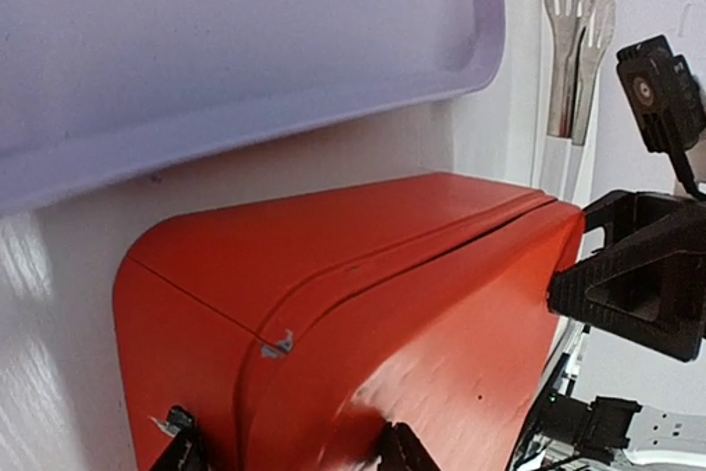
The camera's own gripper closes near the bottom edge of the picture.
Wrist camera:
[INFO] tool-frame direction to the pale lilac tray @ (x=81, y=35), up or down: up
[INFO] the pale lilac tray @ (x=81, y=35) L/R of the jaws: left
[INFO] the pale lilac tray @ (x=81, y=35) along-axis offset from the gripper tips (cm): 4.0
